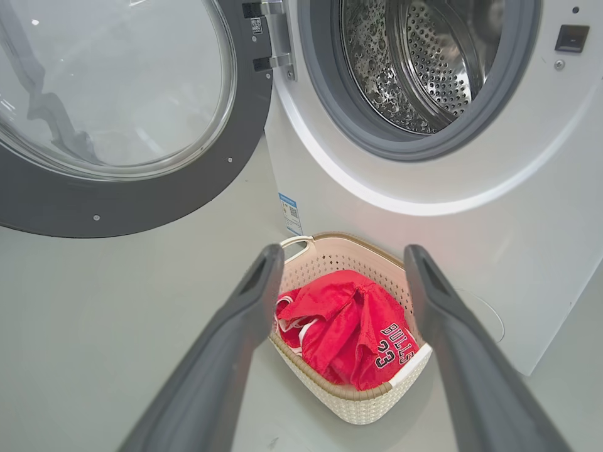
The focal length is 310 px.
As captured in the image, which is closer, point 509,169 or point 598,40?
point 598,40

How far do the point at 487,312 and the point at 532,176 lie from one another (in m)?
0.224

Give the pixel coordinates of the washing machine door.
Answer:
(86, 208)

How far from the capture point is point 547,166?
0.978 feet

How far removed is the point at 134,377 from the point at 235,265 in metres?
0.315

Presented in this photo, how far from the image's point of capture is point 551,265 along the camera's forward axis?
33.6cm

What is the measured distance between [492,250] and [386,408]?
0.268 meters

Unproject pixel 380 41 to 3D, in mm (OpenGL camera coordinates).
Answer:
(114, 267, -455)

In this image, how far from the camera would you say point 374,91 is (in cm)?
48.4

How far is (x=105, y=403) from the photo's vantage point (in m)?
0.521

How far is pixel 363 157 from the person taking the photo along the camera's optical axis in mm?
497

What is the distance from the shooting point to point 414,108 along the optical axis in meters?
0.461

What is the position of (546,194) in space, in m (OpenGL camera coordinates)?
(0.263, 0.035, -0.310)

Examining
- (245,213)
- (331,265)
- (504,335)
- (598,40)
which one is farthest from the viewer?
(245,213)

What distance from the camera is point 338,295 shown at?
0.491m

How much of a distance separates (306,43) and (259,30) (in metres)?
0.073

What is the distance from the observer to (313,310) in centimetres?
48.2

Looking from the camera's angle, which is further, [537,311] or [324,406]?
[324,406]
